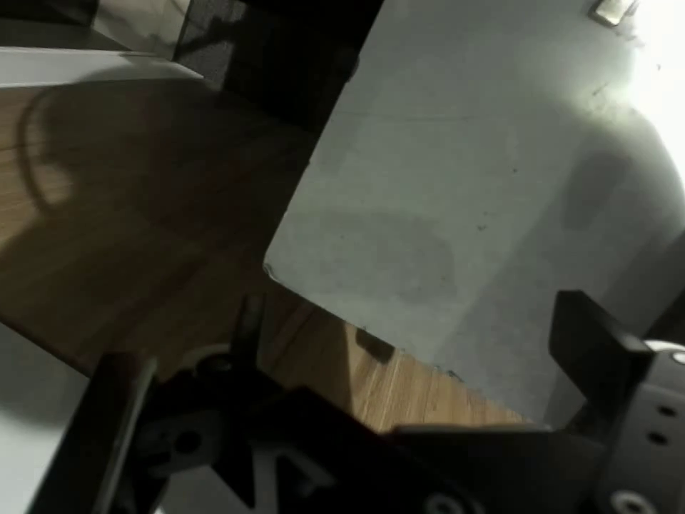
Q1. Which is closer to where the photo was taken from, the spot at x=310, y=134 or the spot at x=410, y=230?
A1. the spot at x=410, y=230

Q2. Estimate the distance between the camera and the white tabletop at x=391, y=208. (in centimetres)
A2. 20.1 centimeters

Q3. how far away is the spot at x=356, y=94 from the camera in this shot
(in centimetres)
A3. 20.1 centimeters

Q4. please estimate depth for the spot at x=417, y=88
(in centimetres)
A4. 19.5 centimeters

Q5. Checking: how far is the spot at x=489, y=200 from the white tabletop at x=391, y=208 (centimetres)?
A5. 3.6 centimeters

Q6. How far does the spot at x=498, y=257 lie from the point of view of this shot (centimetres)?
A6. 19.6 centimeters

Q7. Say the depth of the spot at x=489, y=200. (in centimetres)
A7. 19.4 centimeters

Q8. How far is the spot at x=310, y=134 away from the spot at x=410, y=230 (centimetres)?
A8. 100.4 centimeters

